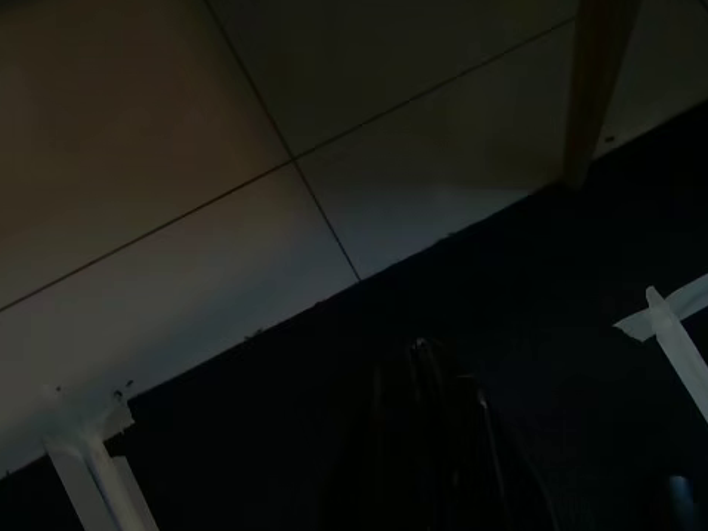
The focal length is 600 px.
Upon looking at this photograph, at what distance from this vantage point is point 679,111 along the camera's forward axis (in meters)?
0.71

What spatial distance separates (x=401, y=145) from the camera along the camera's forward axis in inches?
28.68

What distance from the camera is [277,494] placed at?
2.084 feet

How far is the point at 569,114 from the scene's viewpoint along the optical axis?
1.872 feet

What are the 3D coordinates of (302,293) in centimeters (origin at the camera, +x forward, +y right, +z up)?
(69.0, -5.9, -3.3)

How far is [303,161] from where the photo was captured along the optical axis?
73.3 cm

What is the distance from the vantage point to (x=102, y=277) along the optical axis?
710 mm

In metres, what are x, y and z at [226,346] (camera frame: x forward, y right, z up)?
(0.677, -0.143, -0.093)

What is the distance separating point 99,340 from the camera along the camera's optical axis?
2.259 feet

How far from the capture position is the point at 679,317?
25.68 inches

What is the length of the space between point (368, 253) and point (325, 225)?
2.42 inches

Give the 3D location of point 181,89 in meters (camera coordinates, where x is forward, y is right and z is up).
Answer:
(0.776, -0.220, 0.224)

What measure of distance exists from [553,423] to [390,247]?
0.27 meters

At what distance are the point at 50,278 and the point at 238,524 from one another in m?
0.36

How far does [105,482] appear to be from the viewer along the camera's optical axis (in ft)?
2.13

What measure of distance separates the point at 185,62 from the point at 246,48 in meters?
0.08

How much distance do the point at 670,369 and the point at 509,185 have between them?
10.69 inches

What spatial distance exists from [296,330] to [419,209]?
7.91 inches
